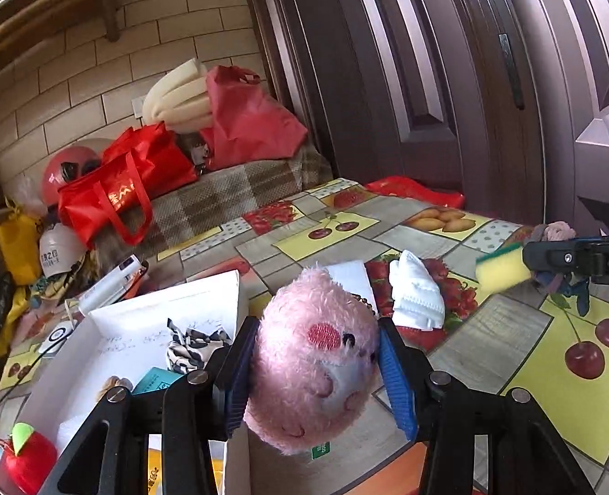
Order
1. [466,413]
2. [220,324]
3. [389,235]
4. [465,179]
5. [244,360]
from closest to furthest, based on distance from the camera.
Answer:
[466,413] < [244,360] < [220,324] < [389,235] < [465,179]

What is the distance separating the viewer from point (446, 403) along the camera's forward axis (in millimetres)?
62

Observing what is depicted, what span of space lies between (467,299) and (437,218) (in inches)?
7.61

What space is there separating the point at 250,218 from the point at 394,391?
0.56 m

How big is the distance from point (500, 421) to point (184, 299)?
0.33 m

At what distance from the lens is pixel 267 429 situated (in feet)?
0.28

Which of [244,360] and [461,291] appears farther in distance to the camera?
[461,291]

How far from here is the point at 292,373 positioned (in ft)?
0.29

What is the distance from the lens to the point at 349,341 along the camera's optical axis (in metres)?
0.10

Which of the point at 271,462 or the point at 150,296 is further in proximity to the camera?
the point at 150,296

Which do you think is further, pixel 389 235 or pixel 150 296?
pixel 389 235

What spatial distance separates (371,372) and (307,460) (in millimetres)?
93

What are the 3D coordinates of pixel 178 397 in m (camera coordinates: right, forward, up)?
(-0.035, 0.065, -0.041)

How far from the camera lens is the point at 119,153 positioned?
623 mm

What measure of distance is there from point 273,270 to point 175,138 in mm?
620

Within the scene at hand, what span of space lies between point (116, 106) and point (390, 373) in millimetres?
1176

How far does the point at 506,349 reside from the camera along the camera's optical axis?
16.4 centimetres

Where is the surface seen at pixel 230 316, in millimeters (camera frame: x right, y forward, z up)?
(-83, 305, -77)

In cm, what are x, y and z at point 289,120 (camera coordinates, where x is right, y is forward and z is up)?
(-4.4, 74.2, 35.8)

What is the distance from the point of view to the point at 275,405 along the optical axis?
0.275 feet

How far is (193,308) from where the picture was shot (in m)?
0.32

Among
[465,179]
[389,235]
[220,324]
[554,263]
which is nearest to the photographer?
[554,263]

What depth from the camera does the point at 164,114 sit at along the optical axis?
69.9 cm
